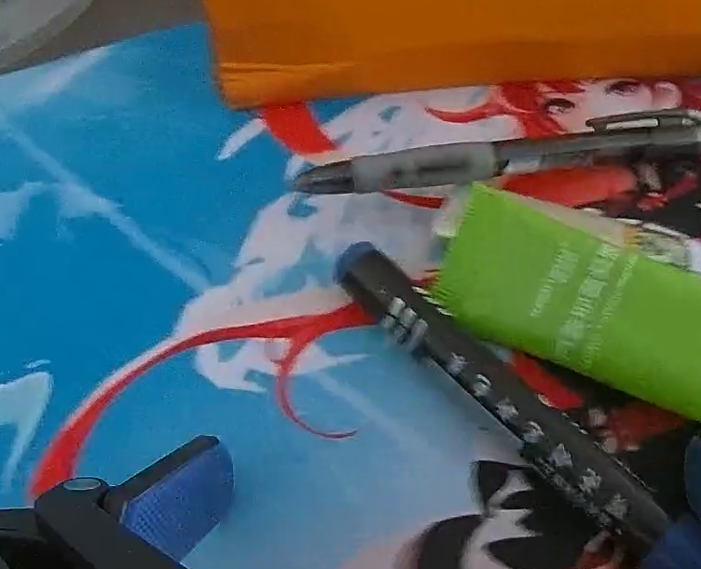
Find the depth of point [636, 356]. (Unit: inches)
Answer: 5.7 in
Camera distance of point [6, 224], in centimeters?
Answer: 22.7 cm
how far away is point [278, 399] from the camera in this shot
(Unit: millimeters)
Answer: 171 mm
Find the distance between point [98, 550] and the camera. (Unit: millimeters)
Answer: 81 mm
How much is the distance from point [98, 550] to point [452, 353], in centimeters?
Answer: 10.0 cm
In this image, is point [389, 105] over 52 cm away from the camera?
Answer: no
